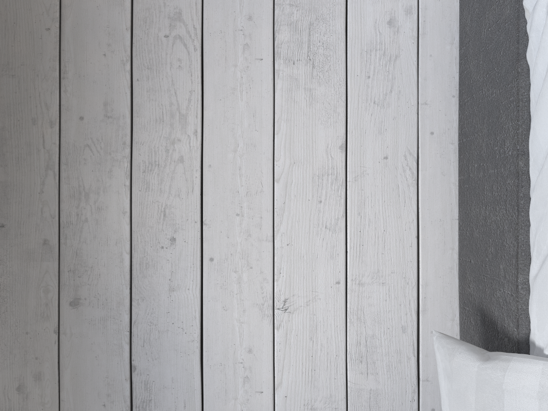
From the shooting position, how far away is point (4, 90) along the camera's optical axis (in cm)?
115

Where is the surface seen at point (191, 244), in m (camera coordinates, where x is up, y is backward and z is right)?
(-0.10, -1.14, -0.20)

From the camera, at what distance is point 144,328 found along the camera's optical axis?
114 cm

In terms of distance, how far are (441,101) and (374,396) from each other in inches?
28.7

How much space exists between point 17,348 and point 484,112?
3.89 ft

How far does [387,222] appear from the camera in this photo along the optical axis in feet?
3.75

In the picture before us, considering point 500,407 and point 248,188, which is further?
point 248,188

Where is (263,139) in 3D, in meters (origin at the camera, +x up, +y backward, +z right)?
(0.15, -1.14, -0.03)

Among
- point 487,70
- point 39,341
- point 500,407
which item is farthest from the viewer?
point 39,341

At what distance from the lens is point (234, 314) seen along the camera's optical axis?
3.75 ft

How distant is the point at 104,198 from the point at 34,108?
275mm

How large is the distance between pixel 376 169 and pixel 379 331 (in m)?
0.39

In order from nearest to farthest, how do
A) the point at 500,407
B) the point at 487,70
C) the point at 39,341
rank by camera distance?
the point at 500,407 < the point at 487,70 < the point at 39,341

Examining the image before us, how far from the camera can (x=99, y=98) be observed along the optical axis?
115 cm

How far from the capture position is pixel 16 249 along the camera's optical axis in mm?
1143

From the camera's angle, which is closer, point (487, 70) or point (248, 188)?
point (487, 70)

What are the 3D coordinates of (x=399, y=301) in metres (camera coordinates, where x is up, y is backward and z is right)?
(-0.24, -1.14, 0.30)

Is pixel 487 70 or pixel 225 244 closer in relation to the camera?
pixel 487 70

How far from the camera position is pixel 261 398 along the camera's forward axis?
1141 millimetres

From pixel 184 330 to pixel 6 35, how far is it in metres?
0.83

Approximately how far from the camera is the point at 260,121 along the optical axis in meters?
1.14

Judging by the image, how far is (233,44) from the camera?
45.1 inches

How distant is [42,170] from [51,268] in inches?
9.3
